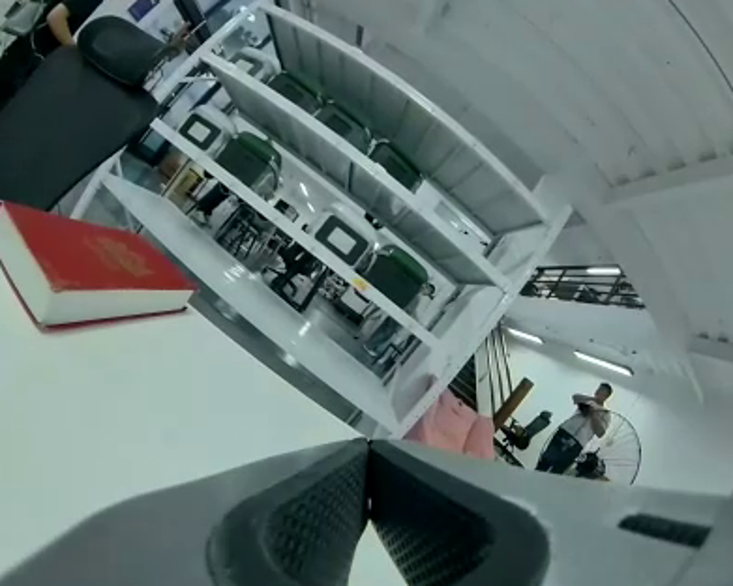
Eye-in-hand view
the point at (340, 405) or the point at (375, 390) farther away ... point at (340, 405)
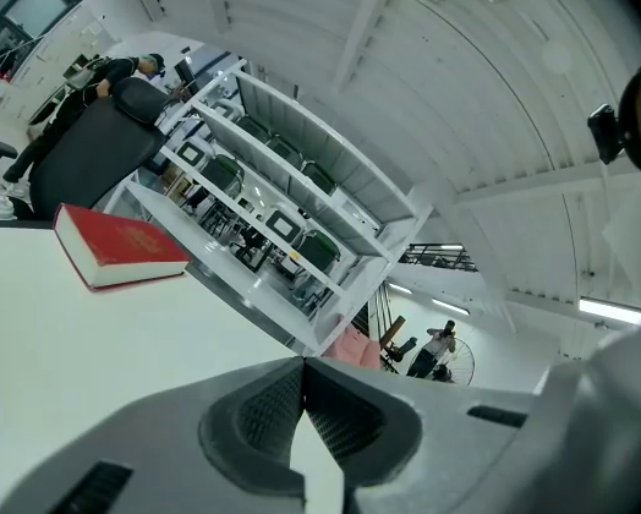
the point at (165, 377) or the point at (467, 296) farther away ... point at (467, 296)
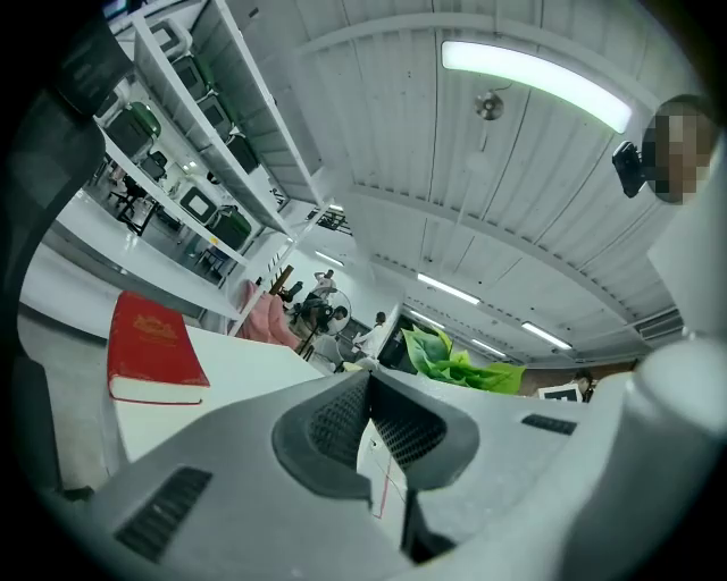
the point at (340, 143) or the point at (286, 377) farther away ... point at (340, 143)
